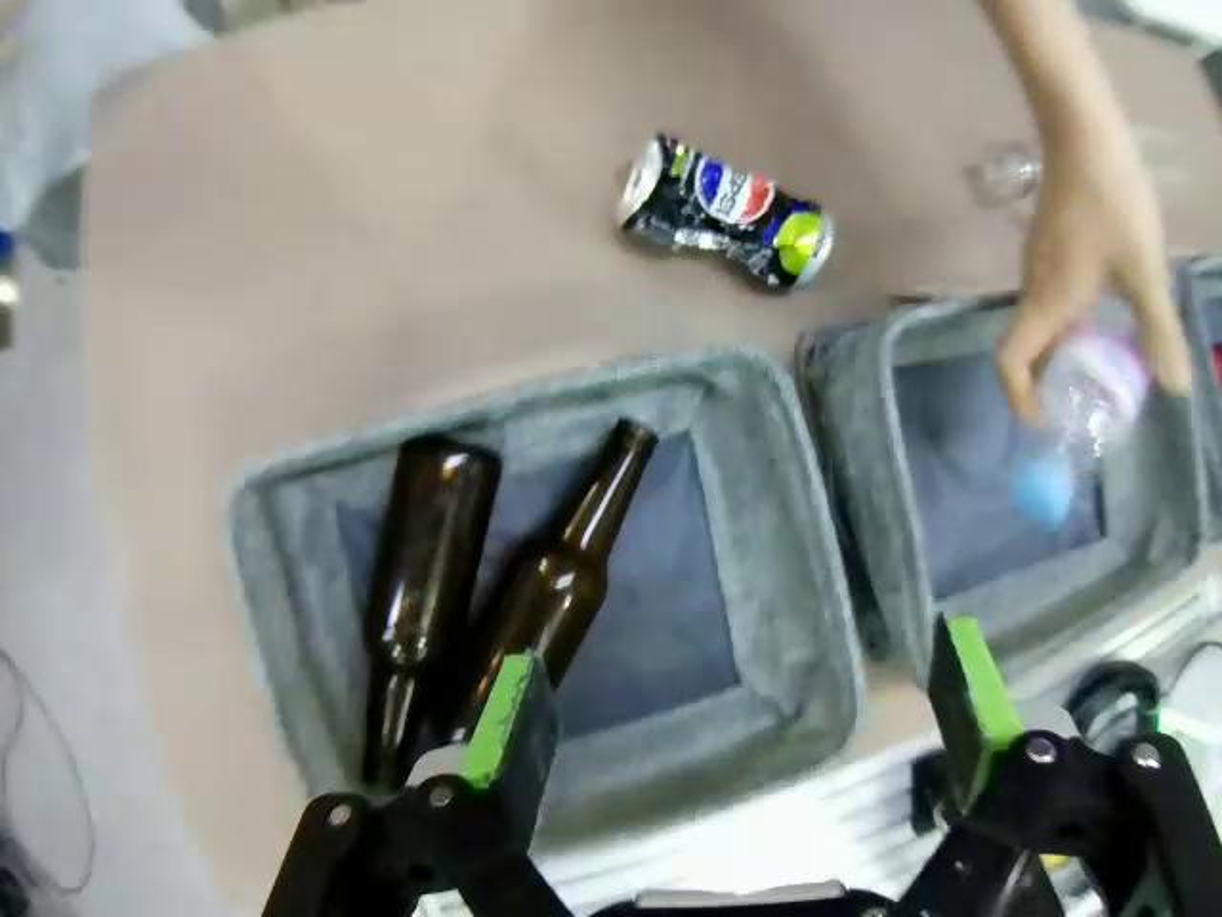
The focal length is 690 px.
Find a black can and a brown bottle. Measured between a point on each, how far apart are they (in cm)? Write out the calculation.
Black can: pixel (684, 199), depth ~ 39.0 cm
Brown bottle: pixel (548, 597), depth ~ 34.3 cm
Gap across the image ~ 23.7 cm
Depth gap = 39.0 - 34.3 = 4.7 cm
Distance = sqrt(gap across the image**2 + depth gap**2) = sqrt(23.7**2 + 4.7**2) = 24.2 cm
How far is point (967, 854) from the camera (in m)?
0.069
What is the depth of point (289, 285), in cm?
38.3
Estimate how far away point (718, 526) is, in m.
0.405
